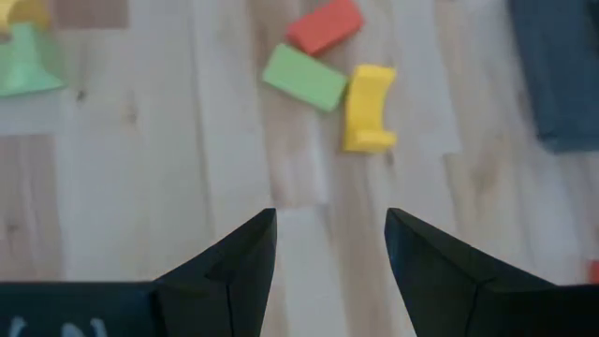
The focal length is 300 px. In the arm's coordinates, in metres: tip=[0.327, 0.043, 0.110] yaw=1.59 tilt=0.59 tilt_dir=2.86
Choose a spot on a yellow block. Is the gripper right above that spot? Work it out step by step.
Yellow block: pixel (368, 107)
Spot straight below the gripper: (286, 228)
Gap right in the picture ≈ 0.061 m
Gap up in the picture ≈ 0.093 m
Picture right, in the arm's axes = (cos(yaw), sin(yaw)) = (cos(1.59), sin(1.59)) = (-0.019, 1.000)
Picture up, in the arm's axes = (-sin(yaw), cos(yaw)) = (-1.000, -0.019)
Move = gap right * picture right + gap up * picture up = 0.061 * (-0.019, 1.000) + 0.093 * (-1.000, -0.019) = (-0.094, 0.059) m
Goal = tip + move = (0.327, 0.043) + (-0.094, 0.059) = (0.233, 0.102) m
Distance to move = sqrt((-0.094)^2 + 0.059^2) = 0.111 m
Lined up (within 0.02 m)? 0.111 >= 0.02, so no
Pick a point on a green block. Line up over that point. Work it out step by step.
Green block: pixel (304, 77)
Spot straight below the gripper: (286, 228)
Gap right in the picture ≈ 0.009 m
Gap up in the picture ≈ 0.113 m
Picture right, in the arm's axes = (cos(yaw), sin(yaw)) = (cos(1.59), sin(1.59)) = (-0.019, 1.000)
Picture up, in the arm's axes = (-sin(yaw), cos(yaw)) = (-1.000, -0.019)
Move = gap right * picture right + gap up * picture up = 0.009 * (-0.019, 1.000) + 0.113 * (-1.000, -0.019) = (-0.113, 0.007) m
Goal = tip + move = (0.327, 0.043) + (-0.113, 0.007) = (0.214, 0.050) m
Distance to move = sqrt((-0.113)^2 + 0.007^2) = 0.113 m
Lined up already (within 0.02 m)? 0.113 >= 0.02, so no
